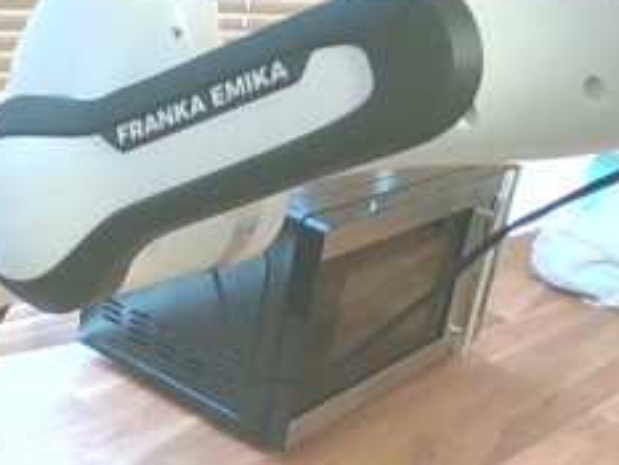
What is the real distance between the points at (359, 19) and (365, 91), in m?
0.025
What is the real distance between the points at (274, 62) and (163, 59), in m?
0.153
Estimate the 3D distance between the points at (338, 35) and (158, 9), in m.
0.169
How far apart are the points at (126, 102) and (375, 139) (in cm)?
10.9
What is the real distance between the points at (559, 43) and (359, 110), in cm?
7.3
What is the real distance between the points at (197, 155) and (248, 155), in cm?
2.2
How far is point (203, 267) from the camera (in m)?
0.537
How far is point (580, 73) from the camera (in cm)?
37.6
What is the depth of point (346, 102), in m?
0.388
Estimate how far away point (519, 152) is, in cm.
41.0
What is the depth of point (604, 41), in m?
0.368
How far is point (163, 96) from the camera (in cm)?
42.2
